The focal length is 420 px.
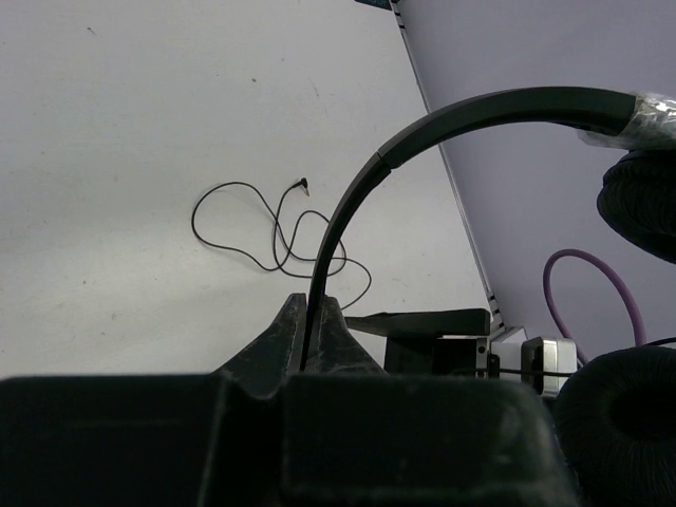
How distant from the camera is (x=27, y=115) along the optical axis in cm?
41.7

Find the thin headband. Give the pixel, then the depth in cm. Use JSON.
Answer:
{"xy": [444, 116], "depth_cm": 10.4}

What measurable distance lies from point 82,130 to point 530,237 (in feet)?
2.477

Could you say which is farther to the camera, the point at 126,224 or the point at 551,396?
the point at 126,224

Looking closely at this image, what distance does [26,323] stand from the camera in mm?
381

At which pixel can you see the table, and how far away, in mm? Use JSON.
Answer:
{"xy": [264, 238], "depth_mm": 550}

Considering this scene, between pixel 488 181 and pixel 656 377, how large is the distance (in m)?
0.745

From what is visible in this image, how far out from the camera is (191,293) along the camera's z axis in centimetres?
47.8

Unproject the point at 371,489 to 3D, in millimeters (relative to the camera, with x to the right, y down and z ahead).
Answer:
(3, 16, 29)

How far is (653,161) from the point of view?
11.1 centimetres

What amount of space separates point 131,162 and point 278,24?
343 mm

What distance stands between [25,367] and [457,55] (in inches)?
34.21

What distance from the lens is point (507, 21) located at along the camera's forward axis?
2.466 feet

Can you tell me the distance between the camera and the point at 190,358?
462 mm

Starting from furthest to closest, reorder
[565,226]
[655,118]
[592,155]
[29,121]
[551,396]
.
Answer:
[565,226] → [592,155] → [29,121] → [551,396] → [655,118]

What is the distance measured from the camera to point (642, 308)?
692 millimetres

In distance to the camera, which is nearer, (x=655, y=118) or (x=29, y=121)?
(x=655, y=118)

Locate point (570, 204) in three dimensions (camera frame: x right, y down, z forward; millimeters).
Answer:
(432, -95, 738)

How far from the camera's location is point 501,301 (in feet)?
2.869
